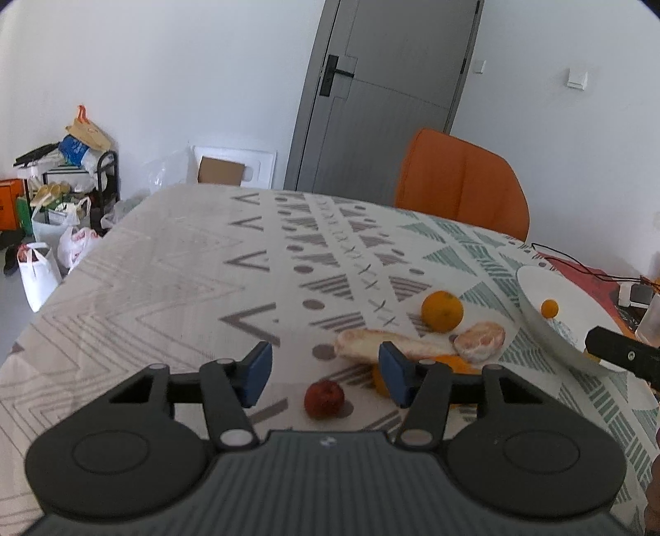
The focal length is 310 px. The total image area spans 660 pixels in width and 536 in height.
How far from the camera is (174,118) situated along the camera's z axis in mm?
1309

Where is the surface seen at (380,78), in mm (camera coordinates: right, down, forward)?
(280, -1046, 1369)

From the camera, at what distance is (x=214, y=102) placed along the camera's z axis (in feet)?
4.307

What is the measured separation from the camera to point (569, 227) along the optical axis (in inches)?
33.06

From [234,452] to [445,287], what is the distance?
0.992ft

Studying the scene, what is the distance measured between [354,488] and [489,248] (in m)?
0.507

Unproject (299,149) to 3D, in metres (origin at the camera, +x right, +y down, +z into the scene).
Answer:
(-0.151, -0.669, 1.534)

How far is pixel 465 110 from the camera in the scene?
1.426 m

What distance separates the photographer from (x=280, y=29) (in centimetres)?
114.7

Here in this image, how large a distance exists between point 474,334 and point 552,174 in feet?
3.564

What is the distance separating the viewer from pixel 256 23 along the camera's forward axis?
3.641 ft

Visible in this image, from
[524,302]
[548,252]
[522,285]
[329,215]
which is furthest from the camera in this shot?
[548,252]

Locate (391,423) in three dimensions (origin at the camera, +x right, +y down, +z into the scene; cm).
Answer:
(4.0, 9.3, 17.5)

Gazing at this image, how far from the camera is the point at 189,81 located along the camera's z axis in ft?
3.987

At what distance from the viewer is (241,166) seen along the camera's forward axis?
1.491 m

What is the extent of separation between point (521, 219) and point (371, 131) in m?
1.034

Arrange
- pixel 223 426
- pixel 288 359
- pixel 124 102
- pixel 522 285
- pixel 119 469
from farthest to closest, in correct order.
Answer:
pixel 124 102 → pixel 522 285 → pixel 288 359 → pixel 223 426 → pixel 119 469

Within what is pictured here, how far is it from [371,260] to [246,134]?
1.412 meters

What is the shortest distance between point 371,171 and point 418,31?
0.893m

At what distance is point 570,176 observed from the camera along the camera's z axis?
0.821m

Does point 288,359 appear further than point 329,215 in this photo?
No

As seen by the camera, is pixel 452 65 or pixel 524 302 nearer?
pixel 524 302

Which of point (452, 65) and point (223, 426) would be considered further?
point (452, 65)
